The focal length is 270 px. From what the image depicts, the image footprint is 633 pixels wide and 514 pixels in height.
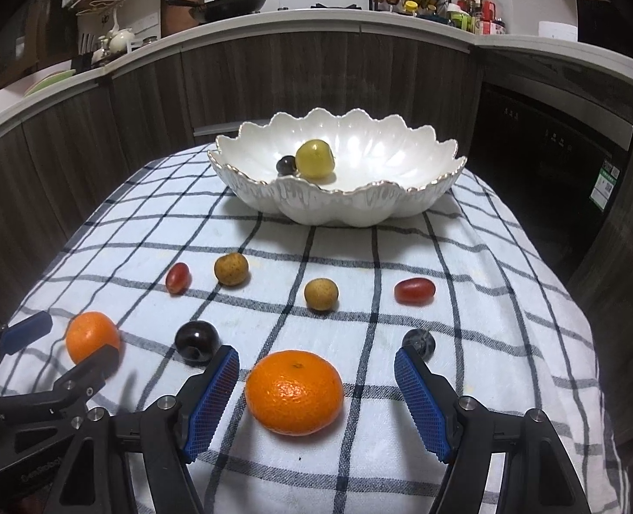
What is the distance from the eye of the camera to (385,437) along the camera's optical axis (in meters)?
0.113

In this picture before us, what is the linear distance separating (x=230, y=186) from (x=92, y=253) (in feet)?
0.637

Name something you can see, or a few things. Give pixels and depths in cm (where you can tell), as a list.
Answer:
- white scalloped bowl [335, 203]: 19.3 cm
- dark plum [196, 340]: 13.9 cm
- yellow-green fruit [315, 159]: 28.8 cm
- cloth [464, 259]: 21.3 cm
- dark blue berry [419, 341]

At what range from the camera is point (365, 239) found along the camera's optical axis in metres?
0.240

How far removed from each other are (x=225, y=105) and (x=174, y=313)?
0.855m

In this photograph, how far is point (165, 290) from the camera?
19.6 cm

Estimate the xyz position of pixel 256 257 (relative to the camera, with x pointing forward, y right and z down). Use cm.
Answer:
(22.4, -5.1, 0.0)

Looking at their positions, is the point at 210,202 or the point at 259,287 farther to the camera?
the point at 210,202

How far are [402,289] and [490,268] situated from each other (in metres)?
0.092

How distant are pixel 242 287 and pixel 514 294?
0.698 feet

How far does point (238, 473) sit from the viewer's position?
0.097 metres

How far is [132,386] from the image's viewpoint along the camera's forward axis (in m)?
0.129

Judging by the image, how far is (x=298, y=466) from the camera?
0.336ft

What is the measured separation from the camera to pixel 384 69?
2.197ft

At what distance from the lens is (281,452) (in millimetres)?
108

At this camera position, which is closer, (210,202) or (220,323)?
(220,323)

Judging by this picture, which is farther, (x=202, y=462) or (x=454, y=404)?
(x=202, y=462)

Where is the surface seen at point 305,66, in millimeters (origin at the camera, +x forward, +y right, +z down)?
(685, -34, -604)
